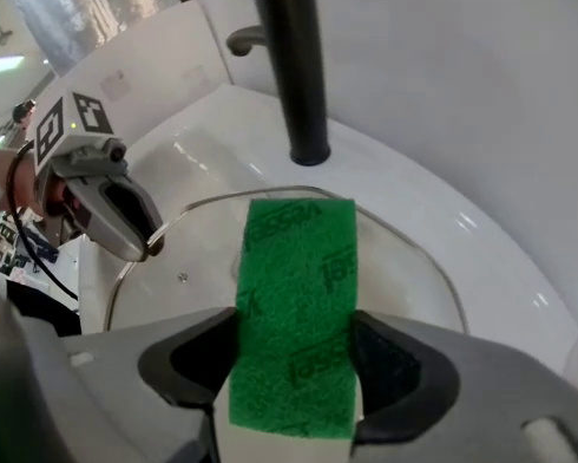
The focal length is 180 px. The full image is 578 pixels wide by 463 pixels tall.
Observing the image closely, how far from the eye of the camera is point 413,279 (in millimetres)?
114

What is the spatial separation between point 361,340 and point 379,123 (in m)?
0.205

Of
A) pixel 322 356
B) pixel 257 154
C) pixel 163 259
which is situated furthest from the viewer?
pixel 163 259

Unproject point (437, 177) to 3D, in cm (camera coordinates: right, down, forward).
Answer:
(14.1, -4.9, 13.4)

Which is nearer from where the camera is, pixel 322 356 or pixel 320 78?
pixel 322 356

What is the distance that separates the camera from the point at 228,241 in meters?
0.303

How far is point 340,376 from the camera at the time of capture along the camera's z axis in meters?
0.078

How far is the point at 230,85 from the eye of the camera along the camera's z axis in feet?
1.090

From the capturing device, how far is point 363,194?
15.1cm

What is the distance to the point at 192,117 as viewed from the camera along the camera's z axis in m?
0.305

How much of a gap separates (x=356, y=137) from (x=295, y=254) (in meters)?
0.160

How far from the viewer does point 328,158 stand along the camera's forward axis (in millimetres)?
177

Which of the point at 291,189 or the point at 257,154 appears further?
the point at 257,154

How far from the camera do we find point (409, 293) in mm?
112

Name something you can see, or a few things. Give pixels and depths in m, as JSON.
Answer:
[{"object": "sponge", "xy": [296, 306], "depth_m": 0.094}]

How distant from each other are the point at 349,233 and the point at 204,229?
0.280 m

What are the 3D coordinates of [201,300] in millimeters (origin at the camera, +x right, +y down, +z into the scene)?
(-136, 108, 256)

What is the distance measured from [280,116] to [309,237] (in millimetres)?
215
